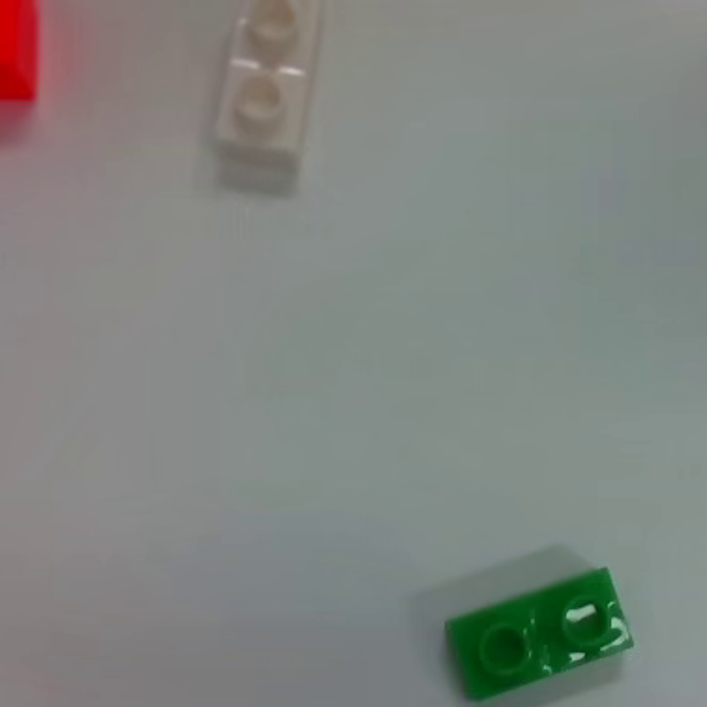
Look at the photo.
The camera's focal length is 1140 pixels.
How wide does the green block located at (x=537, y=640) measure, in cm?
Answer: ~1.6cm
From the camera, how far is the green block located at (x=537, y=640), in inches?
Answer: ~8.3in
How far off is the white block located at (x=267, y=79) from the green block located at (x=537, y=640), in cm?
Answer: ~11.8cm
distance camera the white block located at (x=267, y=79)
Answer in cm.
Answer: ~22.0cm
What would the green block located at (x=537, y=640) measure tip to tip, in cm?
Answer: ~3.3cm
